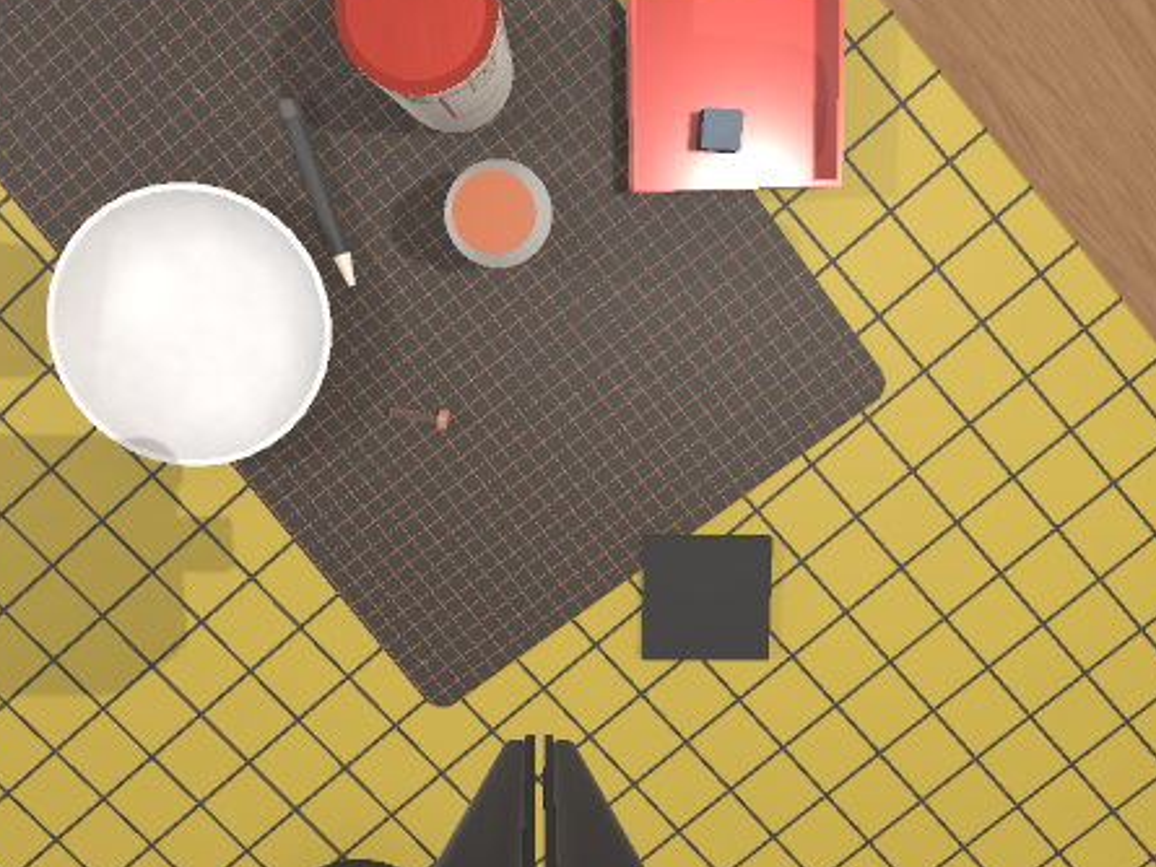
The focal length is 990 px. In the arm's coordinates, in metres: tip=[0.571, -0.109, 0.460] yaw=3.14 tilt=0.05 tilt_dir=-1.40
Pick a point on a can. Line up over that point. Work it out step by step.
Can: at (427, 27)
Where the gripper would land: (547, 344)
Error right in the picture: about -0.038 m
Error up in the picture: about 0.118 m
Picture right, in the arm's axes = (cos(yaw), sin(yaw)) = (cos(3.14), sin(3.14)) = (-1.000, 0.002)
Picture up, in the arm's axes = (-sin(yaw), cos(yaw)) = (-0.002, -1.000)
Move = error right * picture right + error up * picture up = -0.038 * (-1.000, 0.002) + 0.118 * (-0.002, -1.000) = (0.038, -0.118) m
Goal = tip + move = (0.571, -0.109) + (0.038, -0.118) = (0.609, -0.227) m
Distance to move = sqrt(0.038^2 + (-0.118)^2) = 0.124 m
Lined up already (within 0.02 m)? 0.124 >= 0.02, so no
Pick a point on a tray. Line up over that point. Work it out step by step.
Tray: at (736, 63)
Where the gripper would land: (547, 344)
Error right in the picture: about 0.085 m
Error up in the picture: about 0.127 m
Picture right, in the arm's axes = (cos(yaw), sin(yaw)) = (cos(3.14), sin(3.14)) = (-1.000, 0.002)
Picture up, in the arm's axes = (-sin(yaw), cos(yaw)) = (-0.002, -1.000)
Move = error right * picture right + error up * picture up = 0.085 * (-1.000, 0.002) + 0.127 * (-0.002, -1.000) = (-0.085, -0.127) m
Goal = tip + move = (0.571, -0.109) + (-0.085, -0.127) = (0.486, -0.236) m
Distance to move = sqrt((-0.085)^2 + (-0.127)^2) = 0.153 m
Lined up already (within 0.02 m)? 0.153 >= 0.02, so no
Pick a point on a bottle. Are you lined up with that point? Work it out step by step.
Bottle: at (497, 214)
Where the gripper would land: (547, 344)
Error right in the picture: about -0.018 m
Error up in the picture: about 0.059 m
Picture right, in the arm's axes = (cos(yaw), sin(yaw)) = (cos(3.14), sin(3.14)) = (-1.000, 0.002)
Picture up, in the arm's axes = (-sin(yaw), cos(yaw)) = (-0.002, -1.000)
Move = error right * picture right + error up * picture up = -0.018 * (-1.000, 0.002) + 0.059 * (-0.002, -1.000) = (0.018, -0.059) m
Goal = tip + move = (0.571, -0.109) + (0.018, -0.059) = (0.589, -0.168) m
Distance to move = sqrt(0.018^2 + (-0.059)^2) = 0.062 m
Lined up (within 0.02 m)? 0.062 >= 0.02, so no
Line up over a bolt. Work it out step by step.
Bolt: at (422, 416)
Where the gripper would land: (547, 344)
Error right in the picture: about -0.059 m
Error up in the picture: about -0.034 m
Picture right, in the arm's axes = (cos(yaw), sin(yaw)) = (cos(3.14), sin(3.14)) = (-1.000, 0.002)
Picture up, in the arm's axes = (-sin(yaw), cos(yaw)) = (-0.002, -1.000)
Move = error right * picture right + error up * picture up = -0.059 * (-1.000, 0.002) + (-0.034) * (-0.002, -1.000) = (0.059, 0.034) m
Goal = tip + move = (0.571, -0.109) + (0.059, 0.034) = (0.630, -0.075) m
Distance to move = sqrt(0.059^2 + 0.034^2) = 0.068 m
Lined up already (within 0.02 m)? 0.068 >= 0.02, so no
